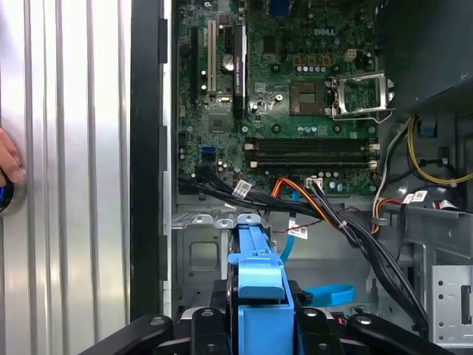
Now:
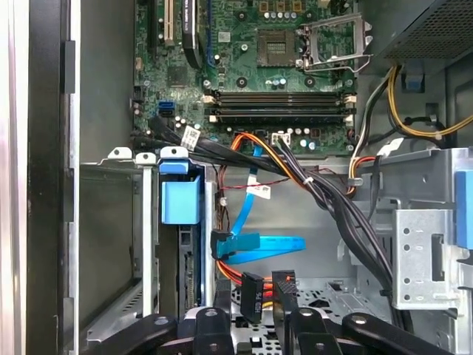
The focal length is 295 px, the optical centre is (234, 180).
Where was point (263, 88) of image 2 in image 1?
[295, 134]
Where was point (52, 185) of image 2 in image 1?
[152, 251]
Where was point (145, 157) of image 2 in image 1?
[224, 222]
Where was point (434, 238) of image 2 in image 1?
[463, 289]
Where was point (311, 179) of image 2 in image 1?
[345, 223]
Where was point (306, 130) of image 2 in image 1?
[335, 174]
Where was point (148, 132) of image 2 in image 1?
[193, 175]
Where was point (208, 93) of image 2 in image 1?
[249, 141]
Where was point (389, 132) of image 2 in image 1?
[406, 172]
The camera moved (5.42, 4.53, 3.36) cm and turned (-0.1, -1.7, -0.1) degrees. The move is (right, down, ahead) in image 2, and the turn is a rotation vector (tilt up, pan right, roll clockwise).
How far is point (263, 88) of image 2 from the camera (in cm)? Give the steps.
In image 1: (295, 134)
Lens distortion: small
Without the rotation = (295, 134) rotated by (0.1, 1.7, 0.1) degrees = (304, 133)
Parallax in y = 133 − 88 = 45 px
Pixels from centre = 133 − 180 = -47 px
Depth = (focal length × move down − pixels from centre × move ahead) ÷ parallax = (295 × 4.53 − (-47) × 3.36) ÷ 45 = (1336.35 − (-157.92)) ÷ 45 = 1494.27 ÷ 45 = 33.2 cm
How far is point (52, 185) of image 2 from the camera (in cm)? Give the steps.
In image 1: (152, 251)
Lens distortion: small
Without the rotation = (152, 251) rotated by (0.1, 1.7, 0.1) degrees = (161, 250)
Parallax in x = 161 − 52 = 109 px
Pixels from centre = 161 − 234 = -73 px
Depth = (focal length × move right − pixels from centre × move ahead) ÷ parallax = (295 × 5.42 − (-73) × 3.36) ÷ 109 = (1598.9 − (-245.28)) ÷ 109 = 1844.18 ÷ 109 = 16.9 cm
